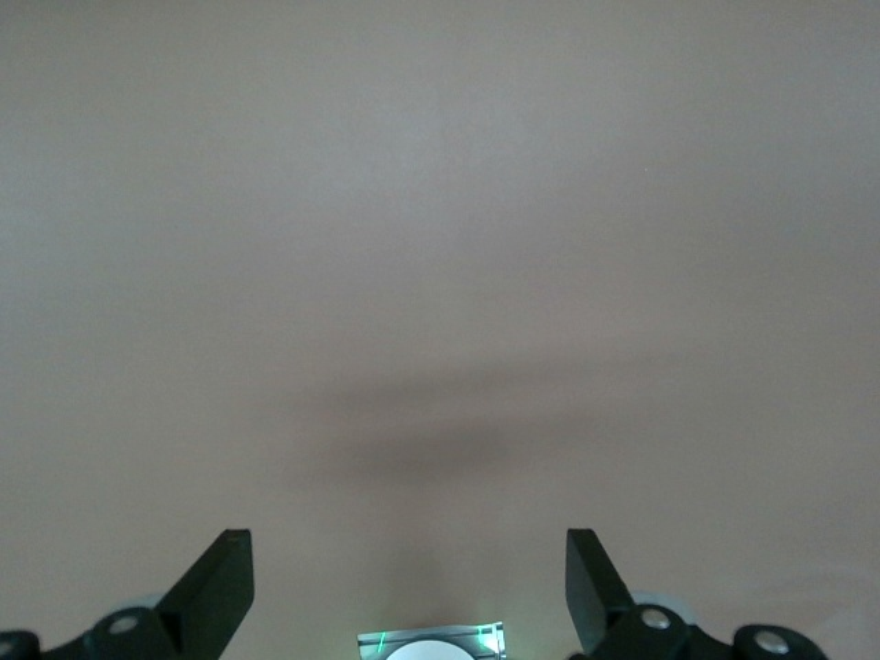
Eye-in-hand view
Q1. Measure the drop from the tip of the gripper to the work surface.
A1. 46.6cm

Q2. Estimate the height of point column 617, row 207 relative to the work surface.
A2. 0.0cm

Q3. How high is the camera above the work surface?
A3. 61.5cm

